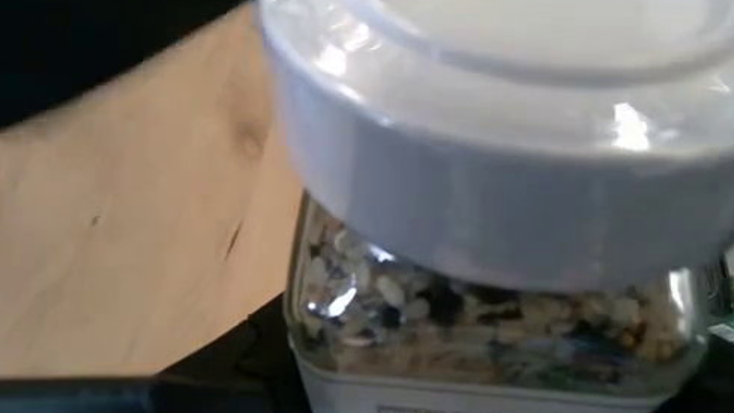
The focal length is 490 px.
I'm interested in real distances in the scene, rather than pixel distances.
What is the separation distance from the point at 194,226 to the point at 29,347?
11.4 cm

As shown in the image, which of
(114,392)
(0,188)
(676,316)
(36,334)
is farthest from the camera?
(0,188)

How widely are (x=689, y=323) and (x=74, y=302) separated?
1.096ft

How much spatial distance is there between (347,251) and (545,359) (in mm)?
28

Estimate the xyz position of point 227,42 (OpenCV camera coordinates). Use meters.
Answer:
(-0.119, -0.141, 0.426)

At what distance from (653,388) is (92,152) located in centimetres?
37.3

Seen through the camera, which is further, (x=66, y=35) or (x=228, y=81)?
(x=228, y=81)

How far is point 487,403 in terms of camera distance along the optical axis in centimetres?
6.4

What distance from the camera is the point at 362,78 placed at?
46mm

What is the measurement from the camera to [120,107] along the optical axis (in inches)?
14.60

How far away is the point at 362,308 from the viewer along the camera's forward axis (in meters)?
0.062

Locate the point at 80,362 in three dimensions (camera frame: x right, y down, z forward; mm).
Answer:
(-166, 91, 297)

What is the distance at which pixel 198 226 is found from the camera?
353mm

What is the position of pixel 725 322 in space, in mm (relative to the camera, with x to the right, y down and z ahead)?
(307, 99, 395)

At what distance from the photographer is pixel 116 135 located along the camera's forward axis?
0.361 meters

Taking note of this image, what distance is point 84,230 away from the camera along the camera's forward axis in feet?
1.076

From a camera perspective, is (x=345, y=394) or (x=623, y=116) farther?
(x=345, y=394)

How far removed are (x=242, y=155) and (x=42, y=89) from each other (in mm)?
346

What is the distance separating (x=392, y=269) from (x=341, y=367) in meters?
0.015

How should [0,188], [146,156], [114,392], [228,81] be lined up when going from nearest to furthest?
[114,392] < [0,188] < [146,156] < [228,81]

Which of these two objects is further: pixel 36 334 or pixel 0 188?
pixel 0 188

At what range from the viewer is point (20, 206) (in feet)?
1.056

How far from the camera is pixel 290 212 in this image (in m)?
0.380
